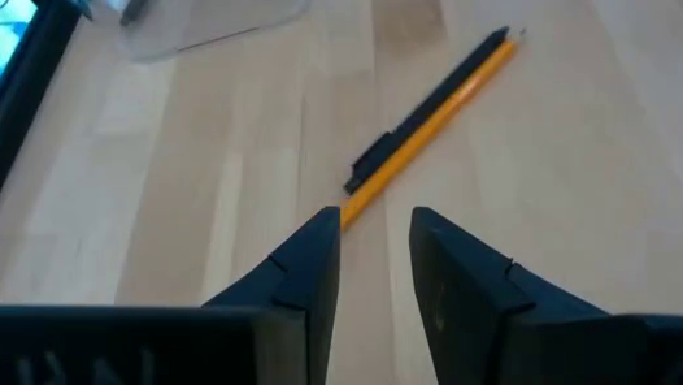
Say whether the arm needs to shift left or right to align with the slim black pen at pixel (414,120).

right

